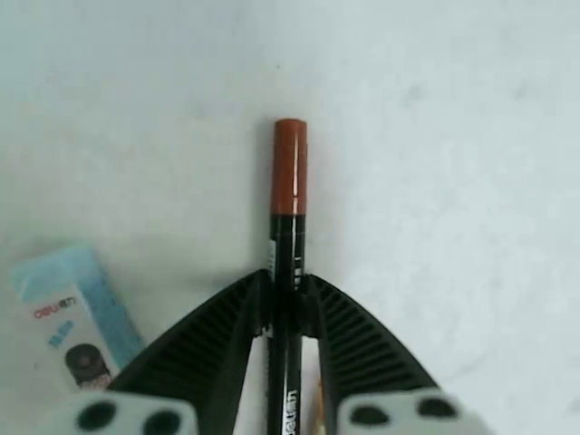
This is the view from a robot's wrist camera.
In reality, the brown cap is 0.01 meters wide.
From the lens, the brown cap is about 0.13 meters away.
At full length, the brown cap measures close to 0.03 meters.
The distance between the lens and the light blue eraser is 0.12 meters.
Straight-line distance, the brown cap at (290,167) to the light blue eraser at (75,317): 0.08 meters.
